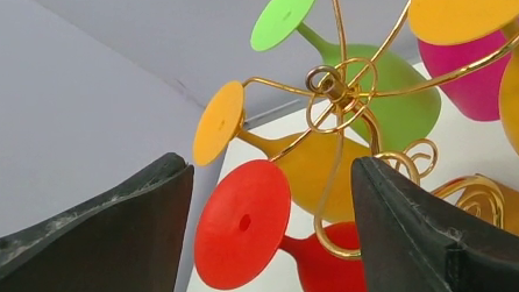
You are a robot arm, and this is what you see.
Q1. Is the rack near 346,94 further left than the gripper is? Yes or no?
A1. no

Q2. Measured only along the gripper's pointing direction, how far away from the fingertips is the rack near 346,94, in cm? Reply in plain English.
A2. The approach depth from the fingertips to the rack near 346,94 is about 11.1 cm.

